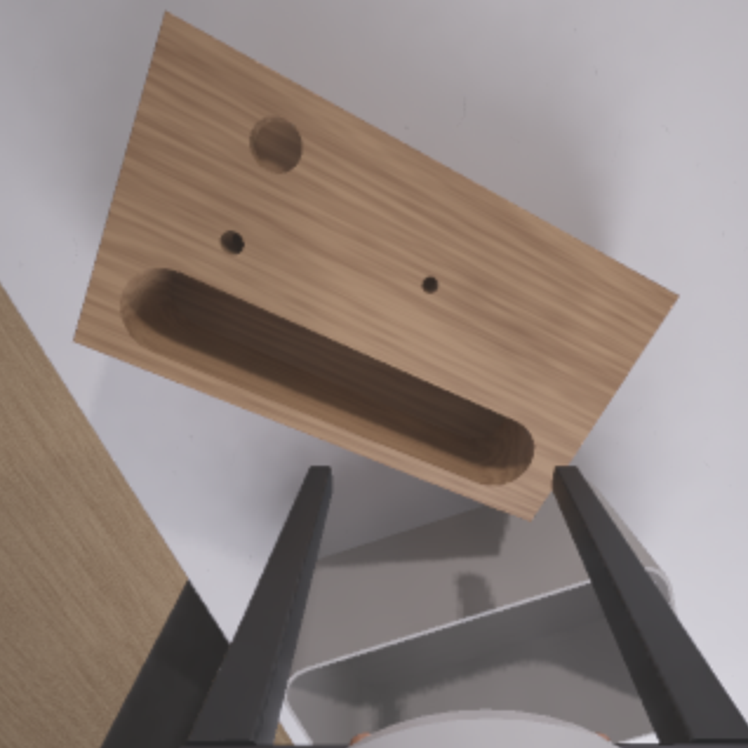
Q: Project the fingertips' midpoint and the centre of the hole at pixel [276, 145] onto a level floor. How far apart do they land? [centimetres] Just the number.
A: 11
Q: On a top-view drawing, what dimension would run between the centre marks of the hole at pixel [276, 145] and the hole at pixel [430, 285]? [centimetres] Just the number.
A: 6
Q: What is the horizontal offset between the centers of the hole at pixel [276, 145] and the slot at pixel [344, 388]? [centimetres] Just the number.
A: 8
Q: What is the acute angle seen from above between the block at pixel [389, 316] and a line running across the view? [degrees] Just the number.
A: 25
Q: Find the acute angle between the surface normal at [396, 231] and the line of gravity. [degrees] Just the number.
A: 0
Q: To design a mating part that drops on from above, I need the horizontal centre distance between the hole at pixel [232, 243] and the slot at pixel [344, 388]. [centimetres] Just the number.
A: 6
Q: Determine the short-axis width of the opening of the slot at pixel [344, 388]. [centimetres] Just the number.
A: 3
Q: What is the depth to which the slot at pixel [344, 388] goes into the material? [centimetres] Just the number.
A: 4
